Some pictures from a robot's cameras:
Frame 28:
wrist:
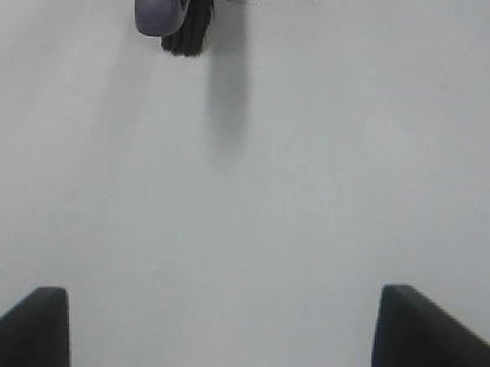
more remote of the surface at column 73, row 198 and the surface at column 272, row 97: the surface at column 272, row 97
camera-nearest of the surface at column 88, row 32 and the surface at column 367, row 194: the surface at column 367, row 194
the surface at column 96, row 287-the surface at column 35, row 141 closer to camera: the surface at column 96, row 287
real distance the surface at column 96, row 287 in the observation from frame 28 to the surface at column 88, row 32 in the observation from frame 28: 247 millimetres
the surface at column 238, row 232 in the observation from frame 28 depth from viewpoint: 401 millimetres
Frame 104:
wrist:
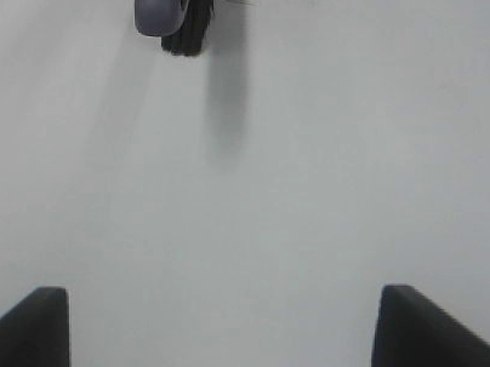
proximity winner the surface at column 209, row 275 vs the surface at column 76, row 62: the surface at column 209, row 275
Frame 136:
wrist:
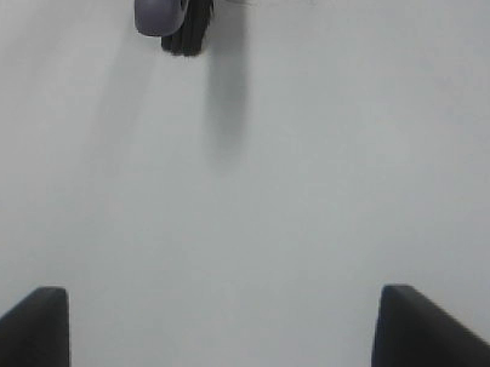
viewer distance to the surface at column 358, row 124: 466 millimetres
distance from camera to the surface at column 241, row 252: 392 millimetres
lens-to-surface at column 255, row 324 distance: 363 millimetres
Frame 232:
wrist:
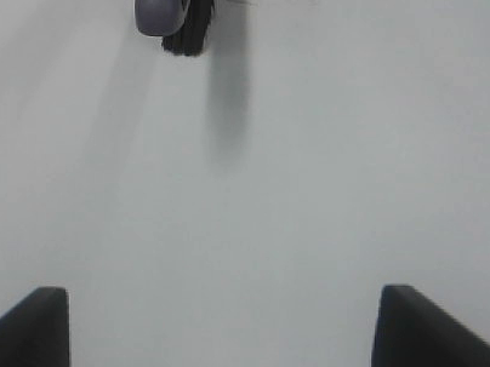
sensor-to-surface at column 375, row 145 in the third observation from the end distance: 453 millimetres
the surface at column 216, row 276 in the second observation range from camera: 381 millimetres
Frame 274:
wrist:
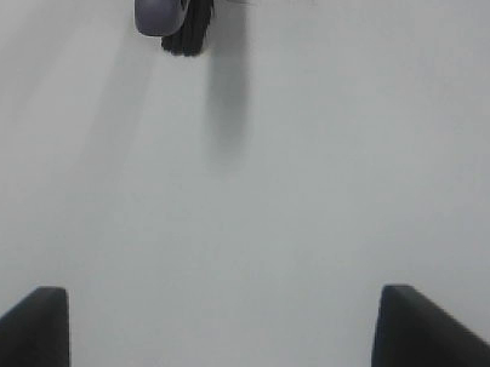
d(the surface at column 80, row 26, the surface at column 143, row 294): 266 millimetres
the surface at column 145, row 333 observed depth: 355 millimetres
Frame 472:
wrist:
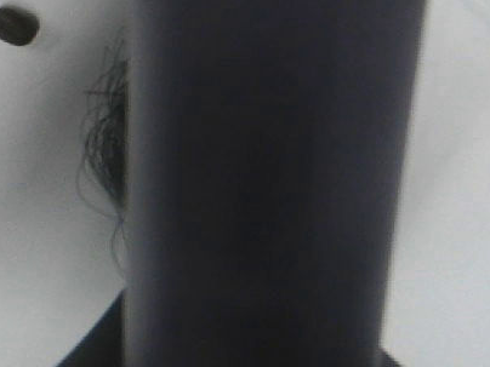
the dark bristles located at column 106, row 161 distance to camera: 150 millimetres
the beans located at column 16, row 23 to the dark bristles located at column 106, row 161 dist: 39 millimetres
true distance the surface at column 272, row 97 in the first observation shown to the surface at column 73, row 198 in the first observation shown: 174 millimetres
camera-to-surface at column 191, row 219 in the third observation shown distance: 405 millimetres
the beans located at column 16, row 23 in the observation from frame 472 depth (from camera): 129 millimetres
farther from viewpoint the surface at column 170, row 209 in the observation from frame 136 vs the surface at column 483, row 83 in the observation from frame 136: the surface at column 483, row 83 in the observation from frame 136
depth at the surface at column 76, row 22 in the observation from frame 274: 524 millimetres
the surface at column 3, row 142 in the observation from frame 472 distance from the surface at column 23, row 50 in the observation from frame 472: 21 millimetres
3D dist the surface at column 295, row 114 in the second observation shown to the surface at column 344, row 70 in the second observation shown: 67 millimetres
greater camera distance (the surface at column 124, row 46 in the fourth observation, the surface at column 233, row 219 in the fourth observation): the surface at column 124, row 46 in the fourth observation
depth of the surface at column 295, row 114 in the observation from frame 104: 469 millimetres
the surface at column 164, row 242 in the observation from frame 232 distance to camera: 393 millimetres
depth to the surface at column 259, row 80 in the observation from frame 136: 491 millimetres
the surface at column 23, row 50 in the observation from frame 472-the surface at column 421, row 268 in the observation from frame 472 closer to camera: the surface at column 23, row 50 in the observation from frame 472
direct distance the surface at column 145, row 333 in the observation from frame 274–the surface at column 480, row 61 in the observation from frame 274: 356 millimetres
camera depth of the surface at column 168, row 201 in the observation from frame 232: 413 millimetres
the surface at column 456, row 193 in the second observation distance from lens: 431 millimetres
